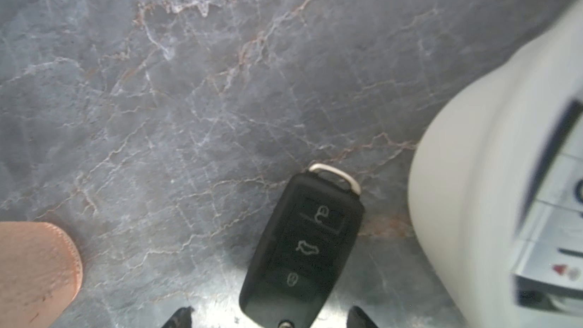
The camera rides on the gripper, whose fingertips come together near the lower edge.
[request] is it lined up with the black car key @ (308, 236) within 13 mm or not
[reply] no
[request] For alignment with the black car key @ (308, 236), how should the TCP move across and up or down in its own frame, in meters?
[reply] right 0.014 m, up 0.027 m
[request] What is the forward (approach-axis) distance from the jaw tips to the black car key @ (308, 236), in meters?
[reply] 0.010 m
